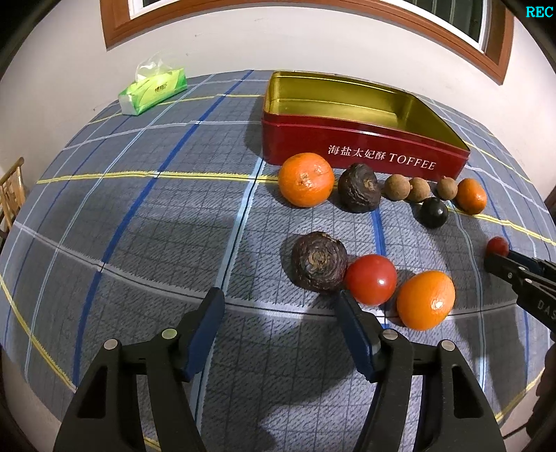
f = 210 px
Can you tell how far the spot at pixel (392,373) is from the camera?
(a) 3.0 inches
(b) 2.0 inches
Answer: b
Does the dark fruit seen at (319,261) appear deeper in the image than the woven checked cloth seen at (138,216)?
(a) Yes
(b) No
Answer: b
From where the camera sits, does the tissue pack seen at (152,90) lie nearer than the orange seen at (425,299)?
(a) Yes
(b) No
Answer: b
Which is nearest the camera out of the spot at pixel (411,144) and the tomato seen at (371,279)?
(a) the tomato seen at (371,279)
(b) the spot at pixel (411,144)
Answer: a
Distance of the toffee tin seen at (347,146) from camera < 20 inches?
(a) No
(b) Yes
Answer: b
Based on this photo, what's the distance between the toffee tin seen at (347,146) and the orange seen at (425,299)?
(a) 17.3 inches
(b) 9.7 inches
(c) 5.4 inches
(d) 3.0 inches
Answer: c
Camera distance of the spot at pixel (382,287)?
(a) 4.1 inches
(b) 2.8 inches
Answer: a
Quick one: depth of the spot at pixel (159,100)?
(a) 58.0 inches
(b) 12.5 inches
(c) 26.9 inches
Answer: b
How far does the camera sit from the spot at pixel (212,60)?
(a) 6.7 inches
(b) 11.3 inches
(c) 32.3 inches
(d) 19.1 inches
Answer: d
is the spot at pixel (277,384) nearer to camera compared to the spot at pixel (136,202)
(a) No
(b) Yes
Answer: b
